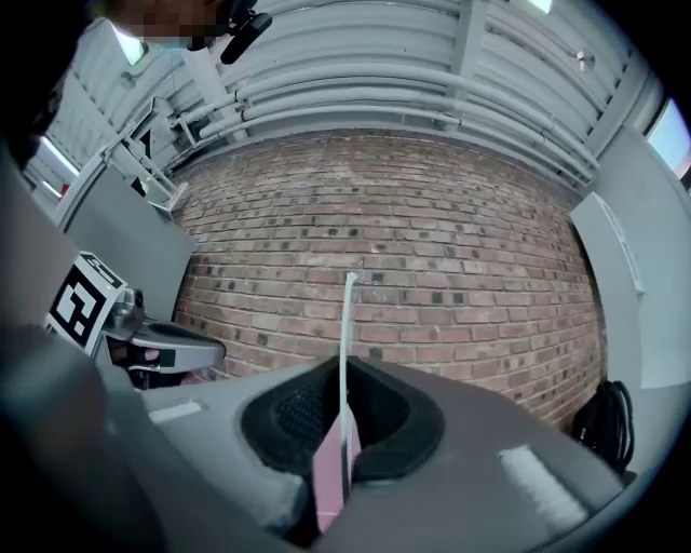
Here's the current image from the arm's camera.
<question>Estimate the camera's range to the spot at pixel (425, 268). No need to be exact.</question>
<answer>522 mm</answer>
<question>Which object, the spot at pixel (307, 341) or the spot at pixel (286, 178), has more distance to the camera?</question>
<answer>The spot at pixel (286, 178)</answer>
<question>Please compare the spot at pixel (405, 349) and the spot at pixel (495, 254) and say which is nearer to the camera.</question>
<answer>The spot at pixel (405, 349)</answer>
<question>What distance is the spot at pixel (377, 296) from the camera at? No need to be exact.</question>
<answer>503 mm</answer>
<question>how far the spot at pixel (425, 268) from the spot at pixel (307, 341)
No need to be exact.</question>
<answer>454 mm</answer>
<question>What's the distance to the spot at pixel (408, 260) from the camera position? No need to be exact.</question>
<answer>536 mm</answer>
